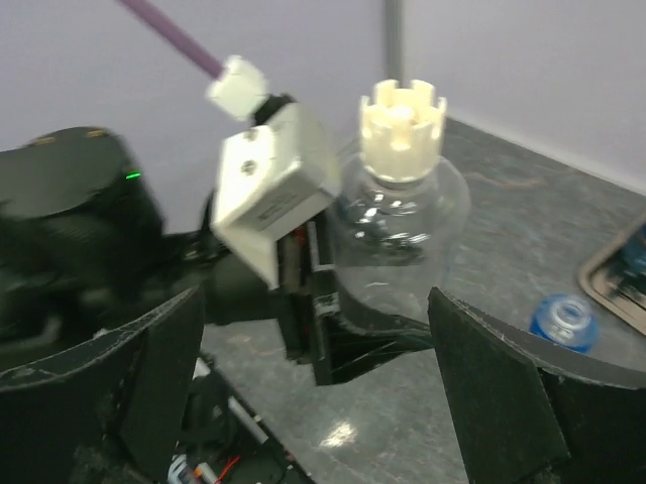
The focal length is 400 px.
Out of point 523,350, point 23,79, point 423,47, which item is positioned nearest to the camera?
point 523,350

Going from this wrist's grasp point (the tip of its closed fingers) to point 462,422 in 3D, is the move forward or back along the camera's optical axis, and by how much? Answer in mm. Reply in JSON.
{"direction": "back", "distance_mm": 33}

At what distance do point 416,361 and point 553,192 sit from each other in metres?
0.413

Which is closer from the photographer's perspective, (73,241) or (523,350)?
(523,350)

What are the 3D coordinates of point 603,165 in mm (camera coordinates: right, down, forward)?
(519, -142, 719)

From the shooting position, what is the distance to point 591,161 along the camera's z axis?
729 mm

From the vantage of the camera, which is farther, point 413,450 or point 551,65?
point 551,65

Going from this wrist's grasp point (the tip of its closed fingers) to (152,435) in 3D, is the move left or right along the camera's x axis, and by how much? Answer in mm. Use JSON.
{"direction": "left", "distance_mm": 42}

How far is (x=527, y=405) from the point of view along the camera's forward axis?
0.262 ft

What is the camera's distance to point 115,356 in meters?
0.086

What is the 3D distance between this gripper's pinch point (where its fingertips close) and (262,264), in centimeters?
3.3

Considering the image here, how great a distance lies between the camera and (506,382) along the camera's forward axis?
0.290ft

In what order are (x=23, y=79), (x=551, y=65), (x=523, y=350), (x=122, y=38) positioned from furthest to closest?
1. (x=551, y=65)
2. (x=122, y=38)
3. (x=23, y=79)
4. (x=523, y=350)

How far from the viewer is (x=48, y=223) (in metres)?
0.148

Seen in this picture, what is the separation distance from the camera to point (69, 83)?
482 mm

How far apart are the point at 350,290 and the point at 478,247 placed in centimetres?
54.2

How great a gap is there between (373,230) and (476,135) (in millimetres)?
761

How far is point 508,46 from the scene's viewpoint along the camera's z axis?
70.6 cm

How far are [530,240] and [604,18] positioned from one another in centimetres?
34.7

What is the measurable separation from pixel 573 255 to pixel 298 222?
636 millimetres

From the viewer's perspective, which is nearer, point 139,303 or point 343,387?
point 139,303

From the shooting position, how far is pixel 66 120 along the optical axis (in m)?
0.500

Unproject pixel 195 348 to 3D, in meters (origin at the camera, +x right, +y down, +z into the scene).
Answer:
(-0.044, 0.037, 0.139)

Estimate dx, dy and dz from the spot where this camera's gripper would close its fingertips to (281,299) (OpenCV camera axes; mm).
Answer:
(-18, 7, 43)

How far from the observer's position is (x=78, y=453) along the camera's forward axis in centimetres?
7.1

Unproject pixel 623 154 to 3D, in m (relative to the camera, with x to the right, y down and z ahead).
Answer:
(0.533, -0.155, 0.688)

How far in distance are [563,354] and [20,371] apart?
0.112 m
